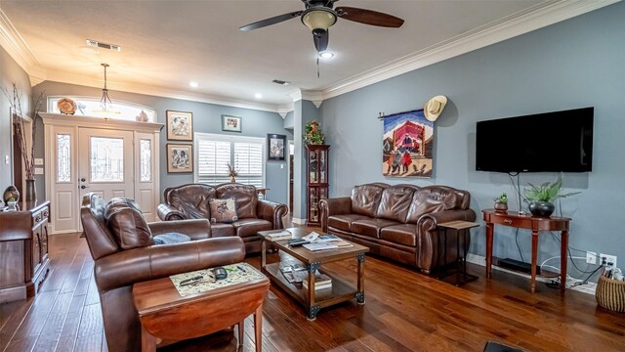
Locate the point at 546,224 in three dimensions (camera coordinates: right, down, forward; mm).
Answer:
(2207, 456, 2764)

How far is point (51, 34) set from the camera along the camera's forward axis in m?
3.65

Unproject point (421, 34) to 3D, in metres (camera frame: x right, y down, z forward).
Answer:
(1.35, -1.74, 3.62)

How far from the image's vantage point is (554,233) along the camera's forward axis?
310cm

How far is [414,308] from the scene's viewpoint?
8.32 ft

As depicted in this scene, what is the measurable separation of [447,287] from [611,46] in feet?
9.01

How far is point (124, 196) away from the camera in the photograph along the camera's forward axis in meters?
5.81

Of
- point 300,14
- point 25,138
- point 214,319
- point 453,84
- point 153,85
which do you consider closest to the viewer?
point 214,319

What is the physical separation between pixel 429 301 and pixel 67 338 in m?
2.84

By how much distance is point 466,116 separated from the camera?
3.88 metres

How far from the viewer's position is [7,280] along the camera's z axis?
2.62m

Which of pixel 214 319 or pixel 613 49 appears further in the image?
pixel 613 49

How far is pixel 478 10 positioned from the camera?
10.1ft

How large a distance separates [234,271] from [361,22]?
2.26 m

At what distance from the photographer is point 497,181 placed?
3.55m

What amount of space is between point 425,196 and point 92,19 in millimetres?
4535

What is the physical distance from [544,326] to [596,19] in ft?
9.44

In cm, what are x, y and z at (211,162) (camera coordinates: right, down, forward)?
(-235, -31, 680)

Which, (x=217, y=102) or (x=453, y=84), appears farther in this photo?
(x=217, y=102)

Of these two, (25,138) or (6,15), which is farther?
(25,138)

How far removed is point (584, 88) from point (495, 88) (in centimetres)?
84

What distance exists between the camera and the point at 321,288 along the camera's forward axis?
2639 millimetres

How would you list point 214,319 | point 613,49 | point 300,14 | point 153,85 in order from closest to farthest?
1. point 214,319
2. point 300,14
3. point 613,49
4. point 153,85
